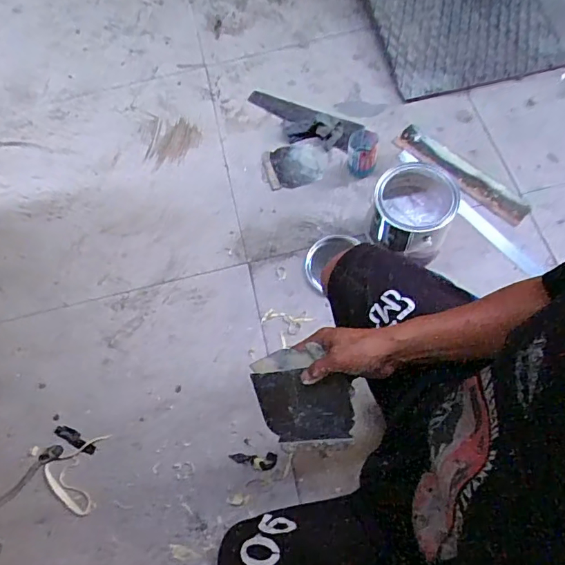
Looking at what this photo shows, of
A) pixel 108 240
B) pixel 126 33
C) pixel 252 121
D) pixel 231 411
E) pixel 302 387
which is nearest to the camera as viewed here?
pixel 302 387

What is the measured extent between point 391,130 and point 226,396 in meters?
0.685

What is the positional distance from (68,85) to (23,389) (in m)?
0.780

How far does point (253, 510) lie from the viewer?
31.61 inches

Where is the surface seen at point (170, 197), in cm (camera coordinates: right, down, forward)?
(-24.8, -18.8, 106.0)

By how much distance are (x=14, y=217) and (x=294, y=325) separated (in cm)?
68.3

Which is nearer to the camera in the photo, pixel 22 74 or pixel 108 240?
pixel 108 240

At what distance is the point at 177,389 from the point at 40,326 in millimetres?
328

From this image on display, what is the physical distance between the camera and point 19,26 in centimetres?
129.3

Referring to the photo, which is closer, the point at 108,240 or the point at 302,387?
the point at 302,387

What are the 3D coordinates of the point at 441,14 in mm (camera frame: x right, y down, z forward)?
(386, -653, 1168)

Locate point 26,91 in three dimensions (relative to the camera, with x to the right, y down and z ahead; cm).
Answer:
(-65.7, -49.0, 123.2)

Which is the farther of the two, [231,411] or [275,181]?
[275,181]

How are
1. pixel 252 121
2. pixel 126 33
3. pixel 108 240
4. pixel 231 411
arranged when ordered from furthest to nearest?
pixel 126 33 → pixel 252 121 → pixel 108 240 → pixel 231 411

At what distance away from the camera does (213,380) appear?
0.903 meters

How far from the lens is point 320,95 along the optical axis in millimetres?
1155

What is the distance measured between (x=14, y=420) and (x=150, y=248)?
0.415 metres

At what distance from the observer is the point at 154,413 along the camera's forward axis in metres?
0.885

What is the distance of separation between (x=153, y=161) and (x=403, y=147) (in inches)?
22.46

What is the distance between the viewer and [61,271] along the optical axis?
1.020 meters

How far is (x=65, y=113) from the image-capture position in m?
1.198

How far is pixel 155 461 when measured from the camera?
2.790ft

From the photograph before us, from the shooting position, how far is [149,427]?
2.872ft
